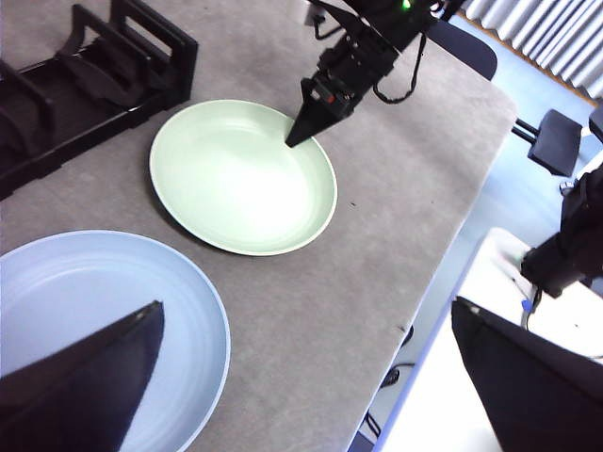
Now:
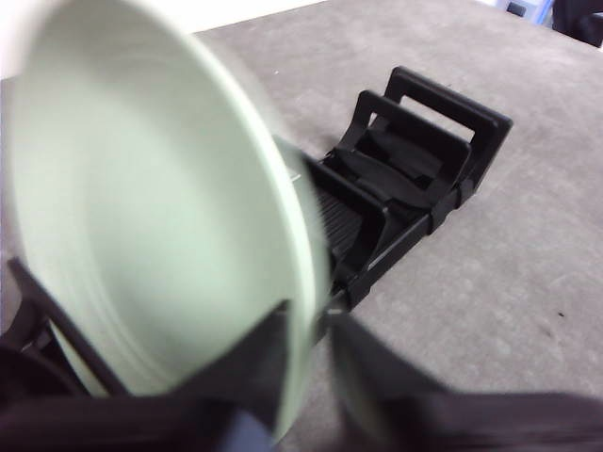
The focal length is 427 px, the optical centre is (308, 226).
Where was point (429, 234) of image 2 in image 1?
[133, 127]
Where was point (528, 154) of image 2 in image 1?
[247, 75]
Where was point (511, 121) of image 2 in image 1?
[196, 43]
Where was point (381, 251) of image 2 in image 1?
[74, 135]
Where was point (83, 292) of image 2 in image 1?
out of view
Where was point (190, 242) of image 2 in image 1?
out of view
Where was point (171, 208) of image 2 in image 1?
out of view
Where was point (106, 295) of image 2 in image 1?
out of view
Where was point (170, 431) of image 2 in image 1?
on the gripper
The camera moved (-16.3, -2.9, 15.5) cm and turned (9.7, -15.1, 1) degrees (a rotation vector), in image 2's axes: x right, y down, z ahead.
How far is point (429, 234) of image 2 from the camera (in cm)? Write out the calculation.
Same point in image 1: (133, 127)
Lens distortion: small
With the camera's turn undone = (133, 127) rotated by (-9.7, 15.1, -1) degrees = (256, 207)
Parallax in x = 256 - 429 = -173 px
Pixels from centre = 256 - 308 = -52 px
Depth = (focal length · move right - pixels from centre · move ahead) / parallax = (427 · (-16.3) - (-52) · 15.5) / (-173) = (-6960.1 - (-806)) / (-173) = -6154.1 / (-173) = 35.6 cm
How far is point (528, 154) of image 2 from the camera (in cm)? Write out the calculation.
Same point in image 1: (247, 75)
Lens distortion: small
With the camera's turn undone = (247, 75) rotated by (-9.7, 15.1, -1) degrees = (359, 153)
Parallax in x = 359 - 528 = -169 px
Pixels from centre = 359 - 308 = 51 px
Depth = (focal length · move right - pixels from centre · move ahead) / parallax = (427 · (-16.3) - 51 · 15.5) / (-169) = (-6960.1 - 790.5) / (-169) = -7750.6 / (-169) = 45.9 cm
